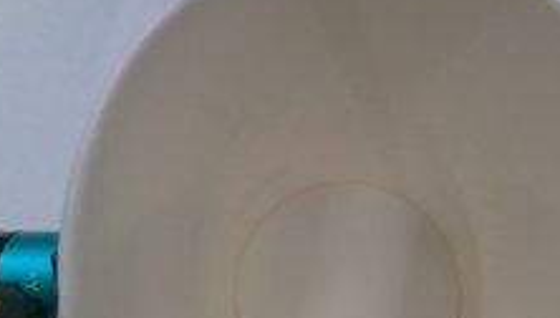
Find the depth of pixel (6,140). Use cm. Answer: Depth: 19.9 cm.
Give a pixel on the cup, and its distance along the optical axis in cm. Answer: (384,258), 11.6 cm
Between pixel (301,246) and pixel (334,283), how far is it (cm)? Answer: Around 1.1 cm.
